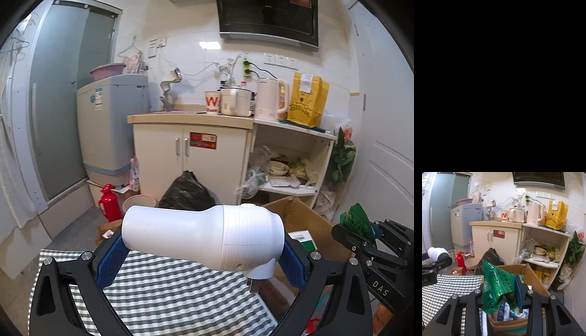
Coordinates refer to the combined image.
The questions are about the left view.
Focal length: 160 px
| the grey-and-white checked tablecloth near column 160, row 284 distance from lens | 291 millimeters |
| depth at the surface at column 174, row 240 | 86 millimeters |
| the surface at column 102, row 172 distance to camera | 1017 millimeters |
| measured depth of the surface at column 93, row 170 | 1046 millimeters |
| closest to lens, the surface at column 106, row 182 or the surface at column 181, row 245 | The surface at column 181, row 245 |
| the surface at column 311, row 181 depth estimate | 798 millimeters |
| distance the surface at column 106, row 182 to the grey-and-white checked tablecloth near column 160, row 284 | 999 millimeters |
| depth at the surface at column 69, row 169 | 984 millimeters |
